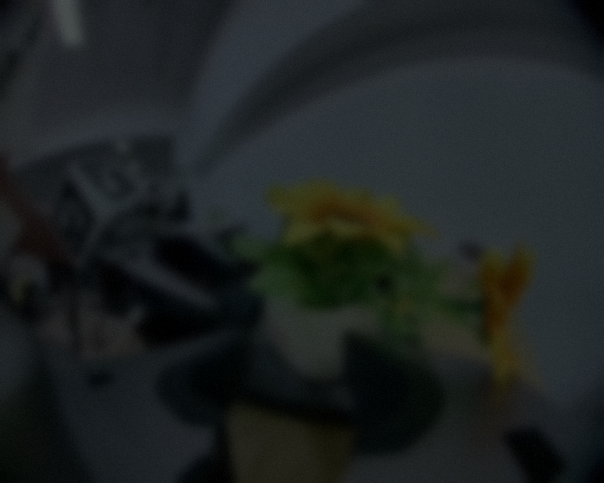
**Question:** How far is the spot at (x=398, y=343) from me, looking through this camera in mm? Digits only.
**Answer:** 68

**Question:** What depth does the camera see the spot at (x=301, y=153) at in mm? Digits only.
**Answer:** 712

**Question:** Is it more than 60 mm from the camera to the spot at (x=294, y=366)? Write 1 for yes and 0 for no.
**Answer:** 1

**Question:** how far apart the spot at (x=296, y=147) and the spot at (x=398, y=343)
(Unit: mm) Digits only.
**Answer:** 827

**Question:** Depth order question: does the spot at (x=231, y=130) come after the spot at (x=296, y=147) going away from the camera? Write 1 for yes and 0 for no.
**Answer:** 1

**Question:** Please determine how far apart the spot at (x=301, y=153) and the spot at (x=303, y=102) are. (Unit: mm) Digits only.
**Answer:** 242

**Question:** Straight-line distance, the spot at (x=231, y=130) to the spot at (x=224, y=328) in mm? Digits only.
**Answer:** 1396

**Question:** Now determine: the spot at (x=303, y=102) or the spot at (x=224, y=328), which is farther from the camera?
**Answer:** spot at (x=303, y=102)

